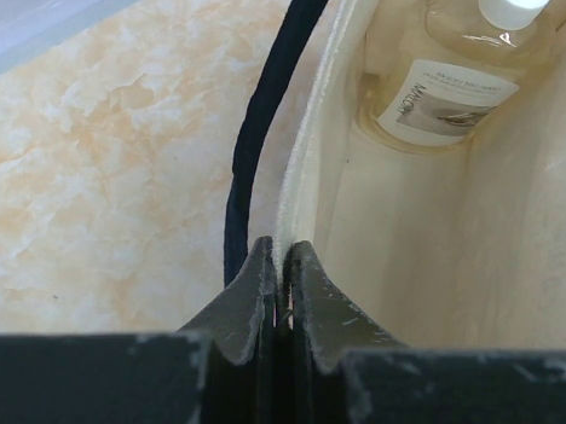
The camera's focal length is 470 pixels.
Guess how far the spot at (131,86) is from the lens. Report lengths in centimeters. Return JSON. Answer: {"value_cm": 39.6}
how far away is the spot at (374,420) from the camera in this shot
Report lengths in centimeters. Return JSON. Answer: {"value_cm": 3.1}
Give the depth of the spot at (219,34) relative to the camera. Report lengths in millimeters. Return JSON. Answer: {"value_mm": 414}
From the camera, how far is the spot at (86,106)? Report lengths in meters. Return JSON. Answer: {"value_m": 0.388}
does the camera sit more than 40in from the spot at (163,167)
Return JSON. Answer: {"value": false}
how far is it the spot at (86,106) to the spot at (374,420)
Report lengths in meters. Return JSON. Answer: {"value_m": 0.408}
